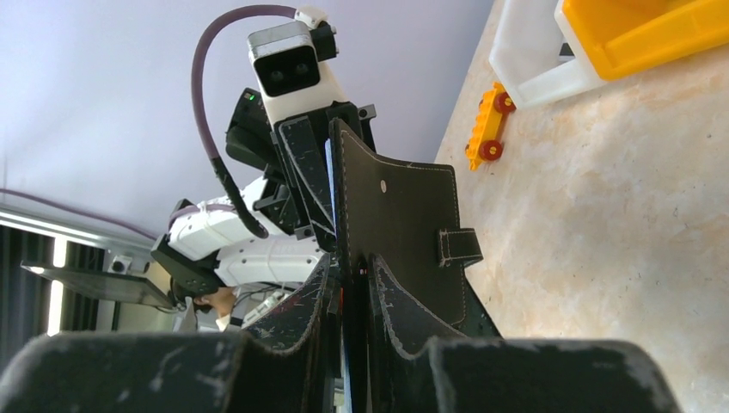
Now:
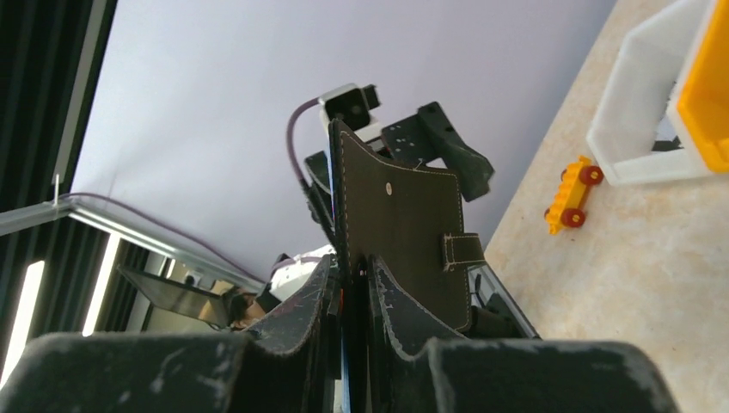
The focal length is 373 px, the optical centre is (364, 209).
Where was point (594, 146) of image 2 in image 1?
[497, 68]
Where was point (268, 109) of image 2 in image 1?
[168, 68]
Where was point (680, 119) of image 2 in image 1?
[567, 22]
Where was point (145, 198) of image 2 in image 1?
[49, 184]
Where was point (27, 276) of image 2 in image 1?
out of view
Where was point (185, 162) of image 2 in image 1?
[85, 139]
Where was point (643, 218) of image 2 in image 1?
[551, 141]
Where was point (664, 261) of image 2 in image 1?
[568, 184]
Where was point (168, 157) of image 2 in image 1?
[65, 136]
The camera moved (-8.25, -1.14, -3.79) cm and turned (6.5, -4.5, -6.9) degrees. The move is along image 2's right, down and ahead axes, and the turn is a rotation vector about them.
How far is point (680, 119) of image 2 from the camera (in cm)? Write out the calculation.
In image 1: (567, 22)
Lens distortion: small
Corrected for the turn = (567, 22) rotated by (-6.5, 4.5, 6.9) degrees = (615, 92)
Disparity in x = 615 - 680 = -65 px
Pixels from centre = 615 - 364 = 251 px
Depth = (focal length × move right - pixels from centre × move ahead) / disparity = (373 × (-8.25) - 251 × (-3.79)) / (-65) = (-3077.25 - (-951.29)) / (-65) = -2125.96 / (-65) = 32.7 cm
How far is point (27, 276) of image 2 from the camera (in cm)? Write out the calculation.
In image 1: out of view, so can't triangulate
Depth by eye ≈ 241.5 cm
